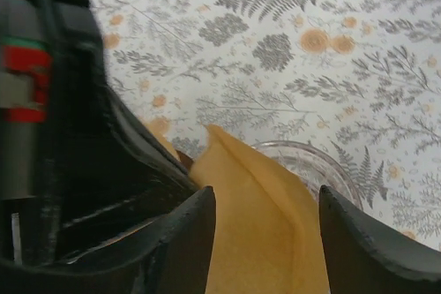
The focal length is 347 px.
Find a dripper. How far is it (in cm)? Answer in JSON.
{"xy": [323, 169], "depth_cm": 43.6}
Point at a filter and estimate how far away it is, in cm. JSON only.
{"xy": [257, 262], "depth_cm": 19.5}
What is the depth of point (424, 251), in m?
0.079
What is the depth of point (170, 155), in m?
0.169
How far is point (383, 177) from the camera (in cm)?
42.4
